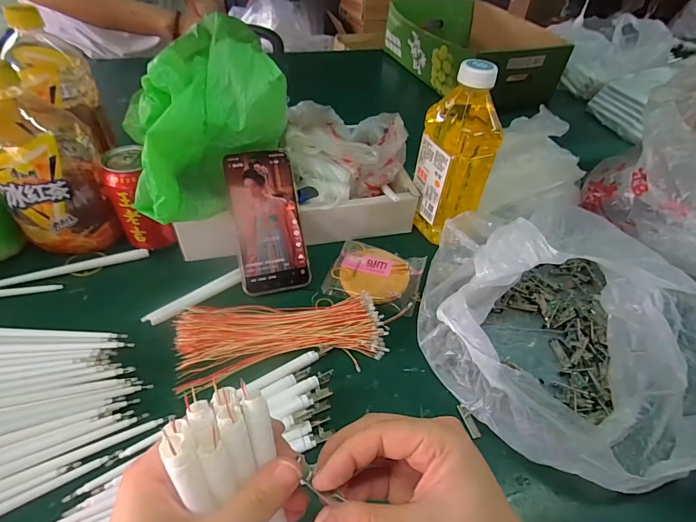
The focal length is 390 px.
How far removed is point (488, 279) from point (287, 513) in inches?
10.56

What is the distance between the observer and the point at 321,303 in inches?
17.85

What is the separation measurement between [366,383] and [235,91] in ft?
0.998

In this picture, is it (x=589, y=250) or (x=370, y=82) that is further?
(x=370, y=82)

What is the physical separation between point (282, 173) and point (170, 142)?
0.427 feet

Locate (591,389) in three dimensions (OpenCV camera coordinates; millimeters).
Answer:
(249, 131, 388)

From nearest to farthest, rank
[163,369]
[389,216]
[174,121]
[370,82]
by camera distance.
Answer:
1. [174,121]
2. [163,369]
3. [389,216]
4. [370,82]

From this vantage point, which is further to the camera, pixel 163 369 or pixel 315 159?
pixel 315 159

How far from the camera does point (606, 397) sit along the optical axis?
0.377m

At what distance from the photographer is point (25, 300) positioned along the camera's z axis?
1.447ft

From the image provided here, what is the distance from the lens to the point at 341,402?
0.370 meters

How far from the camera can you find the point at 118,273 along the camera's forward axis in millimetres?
477

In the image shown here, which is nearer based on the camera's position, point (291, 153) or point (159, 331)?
point (159, 331)

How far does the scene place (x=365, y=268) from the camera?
0.485 m

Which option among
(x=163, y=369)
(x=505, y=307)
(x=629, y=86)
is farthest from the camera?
(x=629, y=86)

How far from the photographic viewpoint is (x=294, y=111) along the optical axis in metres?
0.522

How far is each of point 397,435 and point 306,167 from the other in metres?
0.361

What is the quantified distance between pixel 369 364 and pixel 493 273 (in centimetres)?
15.5

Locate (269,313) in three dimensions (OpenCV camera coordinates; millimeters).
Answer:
(-84, 57, 425)

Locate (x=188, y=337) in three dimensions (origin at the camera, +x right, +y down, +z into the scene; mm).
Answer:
(-160, 76, 400)

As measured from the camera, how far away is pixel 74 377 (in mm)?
363

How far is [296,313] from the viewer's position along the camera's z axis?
1.387 feet
